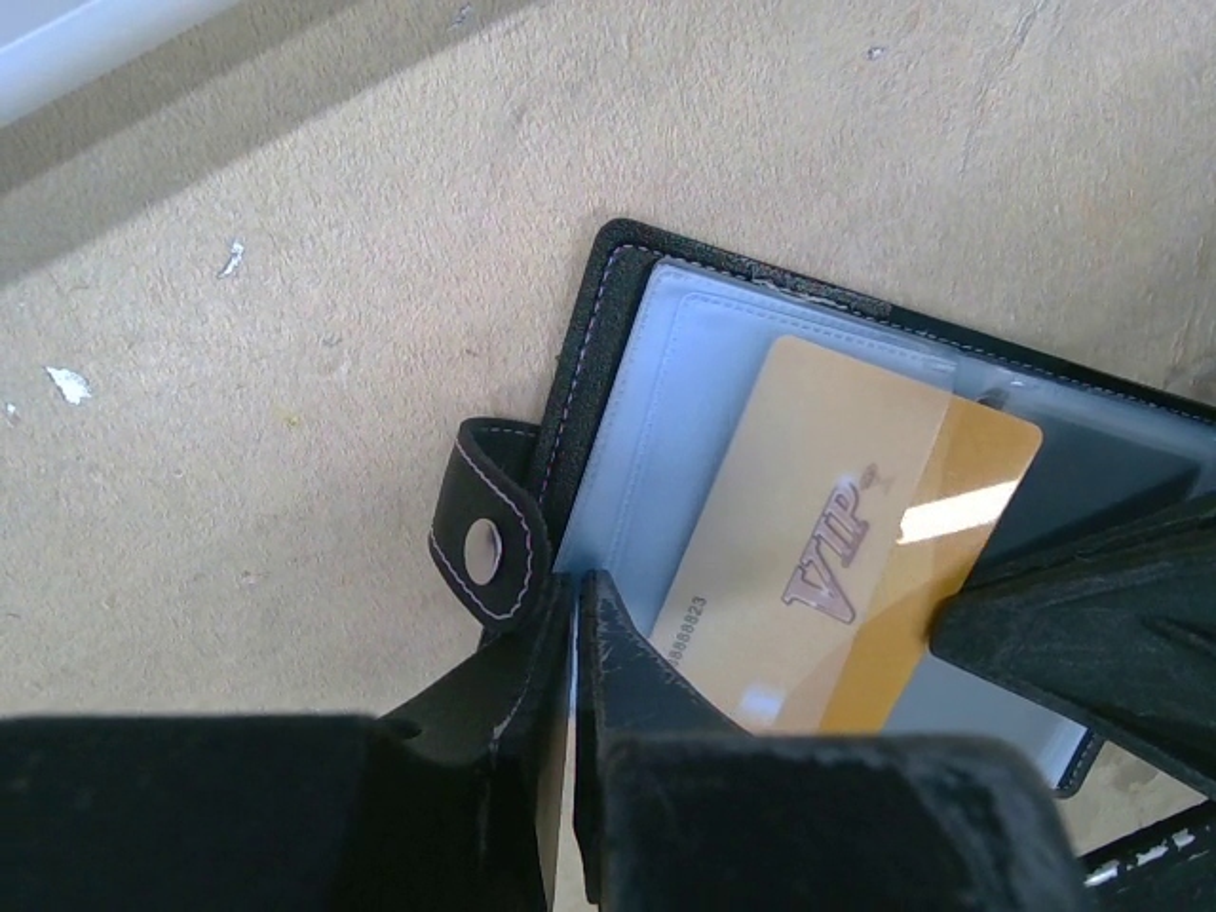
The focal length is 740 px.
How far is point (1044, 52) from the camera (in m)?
0.13
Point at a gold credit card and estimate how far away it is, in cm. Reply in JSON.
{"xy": [863, 485], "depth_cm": 14.3}
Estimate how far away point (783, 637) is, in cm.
15.4
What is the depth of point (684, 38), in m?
0.12
